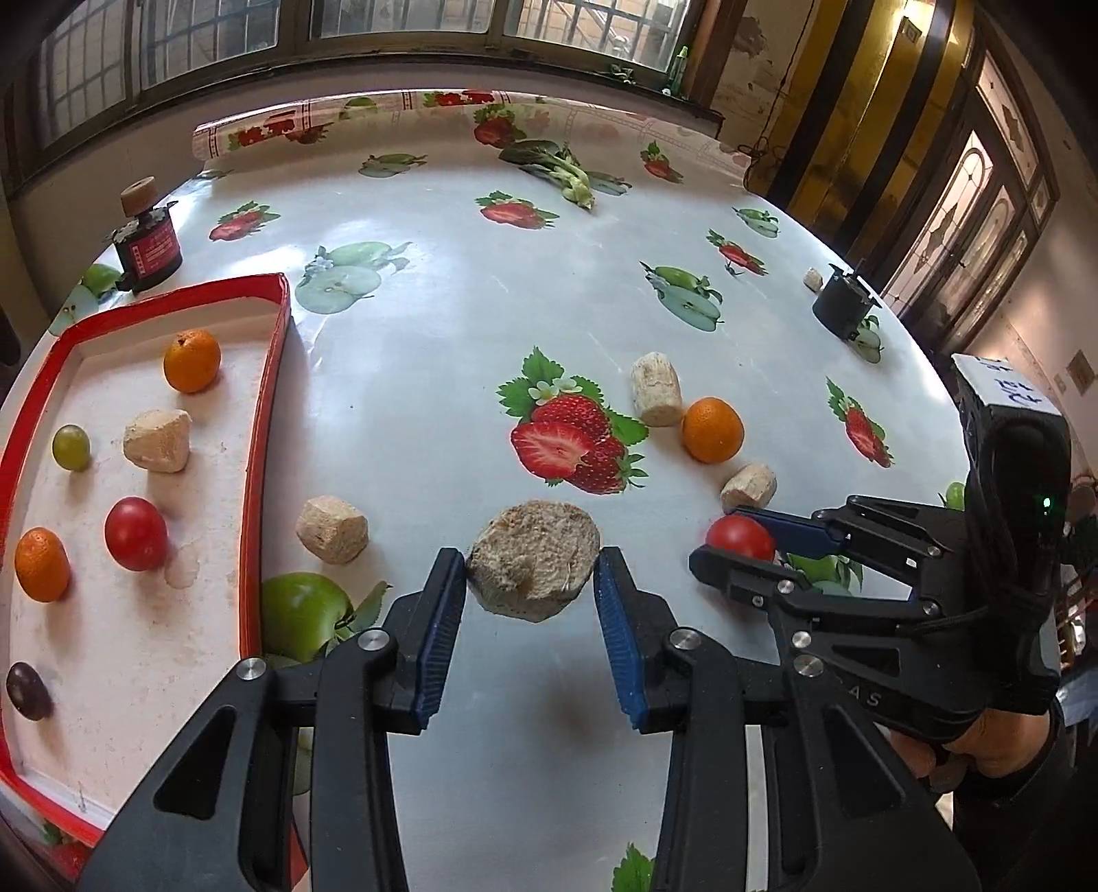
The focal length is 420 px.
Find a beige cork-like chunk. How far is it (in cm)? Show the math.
Pixel: (532, 558)
Endpoints: (475, 539), (589, 577)
Span in pixels = √((589 - 475)² + (577 - 539)²) = 120 px
Physical span ≈ 3.2 cm
Distance = focal length × physical span / span in pixels = 420 × 3.2 / 120 = 11.2 cm
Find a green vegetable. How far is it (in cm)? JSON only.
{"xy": [563, 172], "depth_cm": 39.7}
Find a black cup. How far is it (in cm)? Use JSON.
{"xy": [843, 307], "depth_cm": 33.8}
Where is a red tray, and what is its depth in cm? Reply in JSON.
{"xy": [265, 412], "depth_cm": 16.1}
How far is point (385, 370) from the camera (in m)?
0.213
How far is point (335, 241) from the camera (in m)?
0.281
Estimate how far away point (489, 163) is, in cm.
43.3
